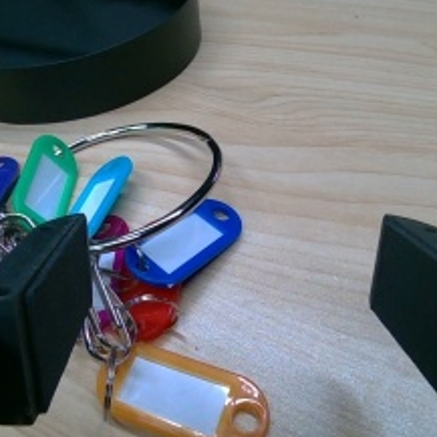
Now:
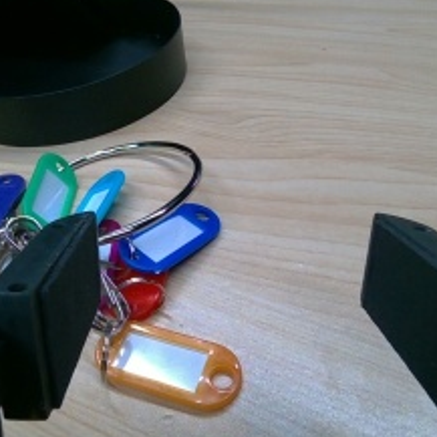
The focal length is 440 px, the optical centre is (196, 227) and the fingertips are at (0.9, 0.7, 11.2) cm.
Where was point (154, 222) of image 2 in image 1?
[166, 225]
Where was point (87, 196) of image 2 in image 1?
[89, 186]
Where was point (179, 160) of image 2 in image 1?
[193, 144]
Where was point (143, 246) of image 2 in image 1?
[154, 253]
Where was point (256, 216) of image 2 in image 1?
[283, 216]
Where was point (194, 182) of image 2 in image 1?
[214, 176]
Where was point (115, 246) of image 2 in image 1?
[120, 252]
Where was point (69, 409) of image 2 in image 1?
out of view
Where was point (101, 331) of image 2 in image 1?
[104, 358]
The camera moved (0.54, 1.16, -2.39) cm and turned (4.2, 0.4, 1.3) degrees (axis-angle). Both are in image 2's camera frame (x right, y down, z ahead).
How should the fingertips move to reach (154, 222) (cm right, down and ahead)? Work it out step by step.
In image 1: (166, 225)
Lens distortion: small
Without the rotation = (166, 225) rotated by (-4.2, -0.4, -1.3) degrees = (163, 258)
Parallax in y = 258 - 222 = 36 px
Pixels from centre = 258 - 227 = 31 px
Depth = (focal length * move down - pixels from centre * move ahead) / parallax = (440 * 1.16 - 31 * (-2.39)) / 36 = (510.4 - (-74.09)) / 36 = 584.49 / 36 = 16.2 cm
Right of the camera = (x - centre x) * depth / focal length = (154 - 196) * 16.2 / 440 = -1.5 cm
Down from the camera = (y - centre y) * depth / focal length = (222 - 227) * 16.2 / 440 = -0.2 cm
From the fingertips = (right, down, depth) - fingertips = (-1.5, -0.2, 16.2) - (0.9, 0.7, 11.2) = (-2.4, -0.9, 5.0) cm
Would closing now pinch that exact spot? no
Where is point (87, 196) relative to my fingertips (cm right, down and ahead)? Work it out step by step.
In image 1: (89, 186)
Lens distortion: small
Without the rotation = (89, 186) rotated by (-4.2, -0.4, -1.3) degrees = (86, 221)
Parallax in y = 221 - 196 = 25 px
Pixels from centre = 221 - 227 = -6 px
Depth = (focal length * move down - pixels from centre * move ahead) / parallax = (440 * 1.16 - (-6) * (-2.39)) / 25 = (510.4 - 14.34) / 25 = 496.06 / 25 = 19.8 cm
Right of the camera = (x - centre x) * depth / focal length = (87 - 196) * 19.8 / 440 = -4.9 cm
Down from the camera = (y - centre y) * depth / focal length = (196 - 227) * 19.8 / 440 = -1.4 cm
From the fingertips = (right, down, depth) - fingertips = (-4.9, -1.4, 19.8) - (0.9, 0.7, 11.2) = (-5.8, -2.1, 8.6) cm
Would closing now pinch that exact spot? no
